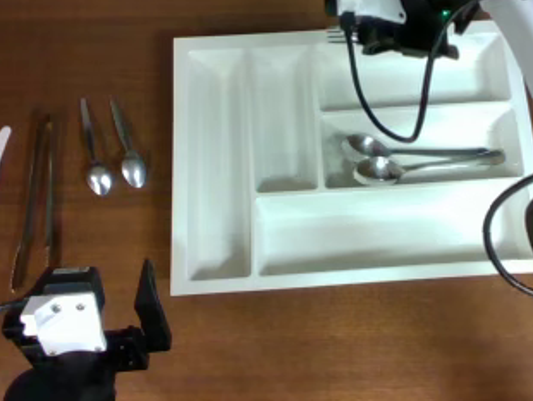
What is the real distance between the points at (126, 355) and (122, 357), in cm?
0.5
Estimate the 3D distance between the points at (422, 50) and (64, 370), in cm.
43.6
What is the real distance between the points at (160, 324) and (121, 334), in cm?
4.1
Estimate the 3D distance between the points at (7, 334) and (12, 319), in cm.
1.5
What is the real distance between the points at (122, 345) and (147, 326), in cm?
2.9
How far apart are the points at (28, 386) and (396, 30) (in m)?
0.454
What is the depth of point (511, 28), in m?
0.621
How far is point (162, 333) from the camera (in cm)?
73.4
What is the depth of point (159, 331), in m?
0.731
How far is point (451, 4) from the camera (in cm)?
74.2
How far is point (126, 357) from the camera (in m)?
0.721
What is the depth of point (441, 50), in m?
0.790
